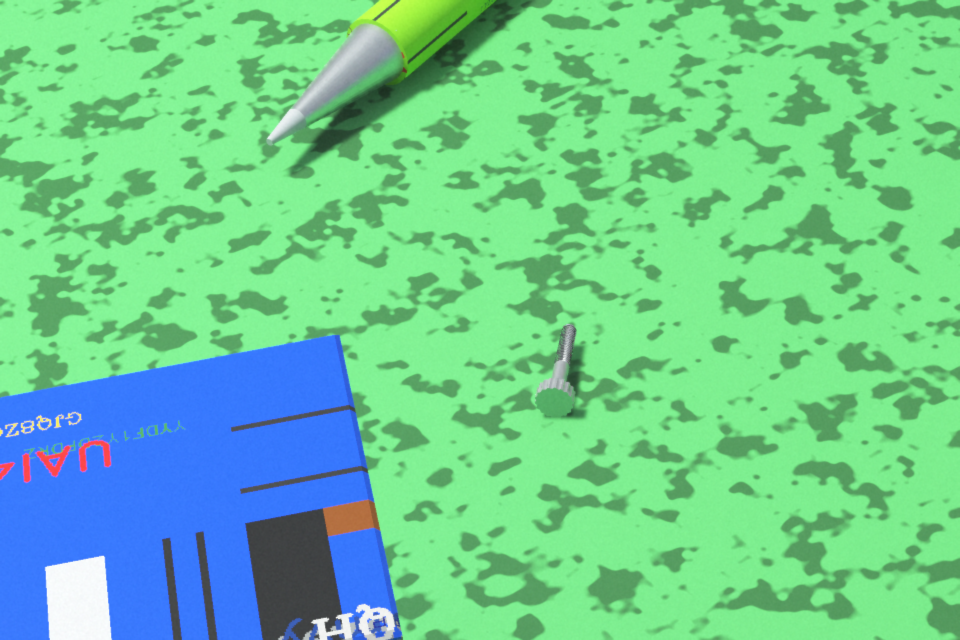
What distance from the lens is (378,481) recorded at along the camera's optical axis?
0.50 m

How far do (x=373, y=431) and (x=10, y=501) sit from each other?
0.406ft

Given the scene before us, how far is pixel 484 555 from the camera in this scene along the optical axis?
0.48 metres

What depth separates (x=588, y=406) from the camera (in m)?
0.51

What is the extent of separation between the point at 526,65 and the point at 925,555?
0.18 meters

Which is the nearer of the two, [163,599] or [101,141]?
[163,599]

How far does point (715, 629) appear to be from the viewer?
458 millimetres

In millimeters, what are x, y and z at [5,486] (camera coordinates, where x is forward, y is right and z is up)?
(397, -69, -24)

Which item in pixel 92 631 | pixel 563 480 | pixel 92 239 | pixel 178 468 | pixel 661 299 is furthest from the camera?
pixel 92 239

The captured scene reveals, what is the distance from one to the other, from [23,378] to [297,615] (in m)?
0.18

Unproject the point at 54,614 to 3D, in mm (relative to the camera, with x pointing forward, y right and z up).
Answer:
(374, -58, -40)

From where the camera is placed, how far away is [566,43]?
1.993 feet

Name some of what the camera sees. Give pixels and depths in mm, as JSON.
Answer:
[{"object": "bolt", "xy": [557, 386], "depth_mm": 502}]

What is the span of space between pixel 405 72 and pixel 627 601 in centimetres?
17.0

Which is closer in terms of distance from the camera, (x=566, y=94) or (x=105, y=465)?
(x=105, y=465)

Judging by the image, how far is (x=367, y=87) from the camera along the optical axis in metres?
0.59

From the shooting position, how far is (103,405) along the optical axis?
1.344 ft

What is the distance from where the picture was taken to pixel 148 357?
0.53 m
